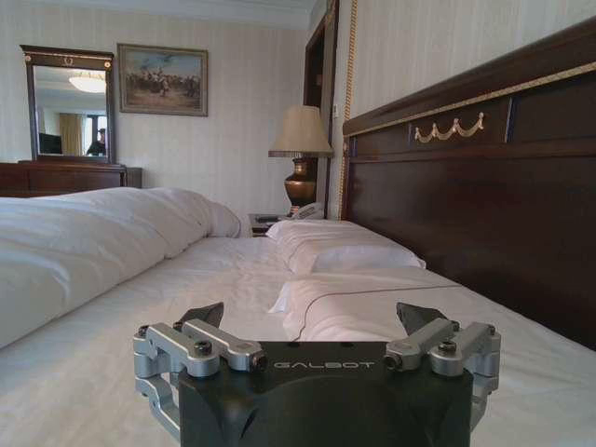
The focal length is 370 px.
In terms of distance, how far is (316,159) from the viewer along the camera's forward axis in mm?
2653

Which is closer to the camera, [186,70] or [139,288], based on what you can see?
[139,288]

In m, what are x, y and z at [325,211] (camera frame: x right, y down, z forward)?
(0.224, -0.100, 2.571)

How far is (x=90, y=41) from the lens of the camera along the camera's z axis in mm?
3245

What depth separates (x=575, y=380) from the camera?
0.431 meters

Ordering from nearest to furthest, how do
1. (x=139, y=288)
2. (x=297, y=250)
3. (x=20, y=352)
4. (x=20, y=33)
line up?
(x=20, y=352)
(x=139, y=288)
(x=297, y=250)
(x=20, y=33)

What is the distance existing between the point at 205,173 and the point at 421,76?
265.3cm

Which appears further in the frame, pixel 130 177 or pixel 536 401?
pixel 130 177

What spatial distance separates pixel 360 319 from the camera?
596 mm

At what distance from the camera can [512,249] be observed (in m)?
0.798

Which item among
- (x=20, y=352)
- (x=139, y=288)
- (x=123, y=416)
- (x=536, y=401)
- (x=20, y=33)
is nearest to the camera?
(x=536, y=401)

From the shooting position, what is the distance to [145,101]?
3.388 meters

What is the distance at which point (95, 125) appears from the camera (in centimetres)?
333.3

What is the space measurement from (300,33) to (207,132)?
131.6 centimetres

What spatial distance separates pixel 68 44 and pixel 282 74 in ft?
6.336

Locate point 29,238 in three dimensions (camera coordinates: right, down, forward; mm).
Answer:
(-578, 28, 792)

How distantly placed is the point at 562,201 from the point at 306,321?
53.1cm

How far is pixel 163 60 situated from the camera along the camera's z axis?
335.2cm

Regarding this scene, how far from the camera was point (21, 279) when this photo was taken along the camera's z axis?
71.4 centimetres

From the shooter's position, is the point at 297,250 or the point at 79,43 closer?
the point at 297,250

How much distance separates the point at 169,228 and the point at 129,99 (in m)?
2.620

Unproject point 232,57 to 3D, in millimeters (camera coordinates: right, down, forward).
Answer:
(-580, -1604, 3448)

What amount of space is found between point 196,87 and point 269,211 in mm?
1383
